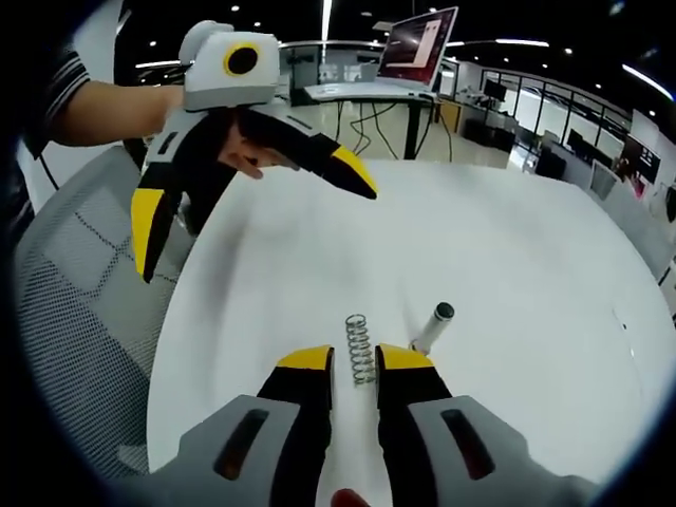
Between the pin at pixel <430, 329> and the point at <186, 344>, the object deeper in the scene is the point at <186, 344>.
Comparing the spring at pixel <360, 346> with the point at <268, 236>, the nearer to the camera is the spring at pixel <360, 346>.
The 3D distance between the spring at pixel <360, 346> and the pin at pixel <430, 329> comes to 5.5 cm.
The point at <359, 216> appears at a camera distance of 27.7 cm.
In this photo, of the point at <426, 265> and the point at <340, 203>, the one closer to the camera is the point at <426, 265>.
